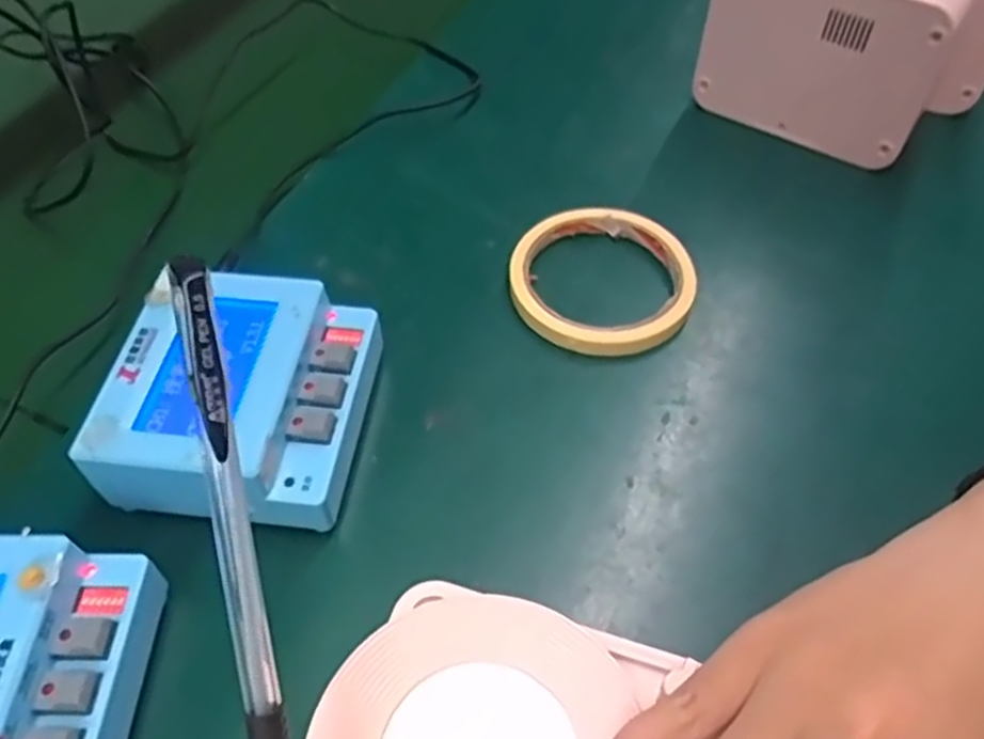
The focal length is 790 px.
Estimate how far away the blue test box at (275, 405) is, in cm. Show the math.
Opposite edges: (91, 405), (369, 405)
Actual size ≈ 11.9 cm
Size in the image = 369 - 91 = 278 px
Distance from the camera = focal length · actual size / size in the image = 790 · 11.9 / 278 = 33.8 cm
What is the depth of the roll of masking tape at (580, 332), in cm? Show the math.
Opposite edges: (509, 282), (698, 282)
Actual size ≈ 9.7 cm
Size in the image = 698 - 509 = 189 px
Distance from the camera = focal length · actual size / size in the image = 790 · 9.7 / 189 = 40.5 cm
